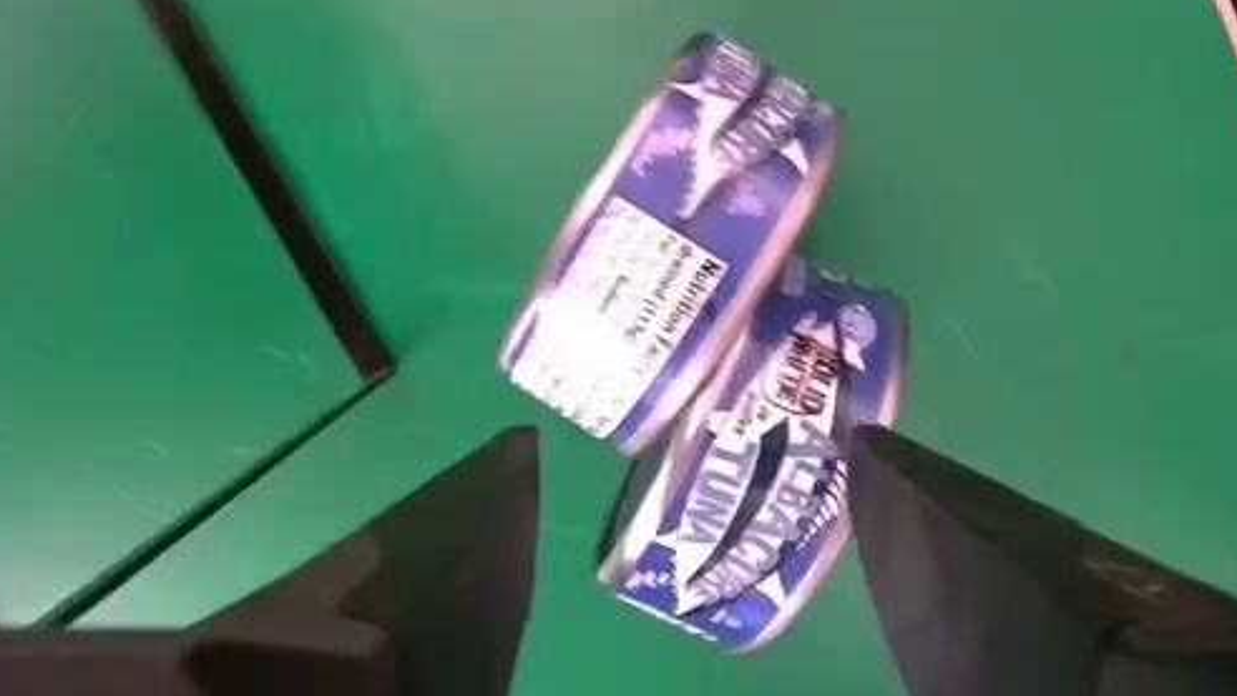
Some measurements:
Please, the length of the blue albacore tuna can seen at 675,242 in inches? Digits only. 2.8
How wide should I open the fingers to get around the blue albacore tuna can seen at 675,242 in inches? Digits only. 1.3
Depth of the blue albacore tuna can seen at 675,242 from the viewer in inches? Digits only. 5.1
